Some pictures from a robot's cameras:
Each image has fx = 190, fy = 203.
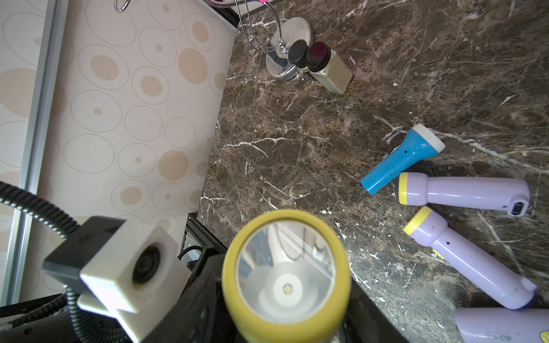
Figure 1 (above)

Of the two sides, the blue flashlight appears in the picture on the right.
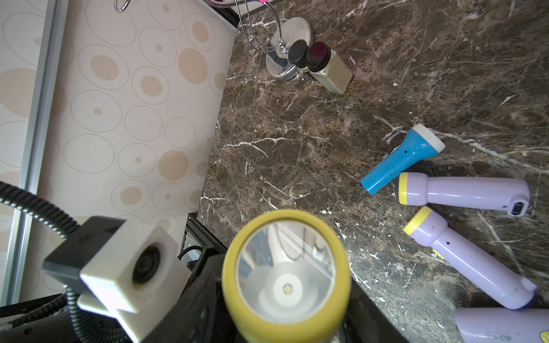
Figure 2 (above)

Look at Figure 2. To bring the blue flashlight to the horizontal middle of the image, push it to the left.
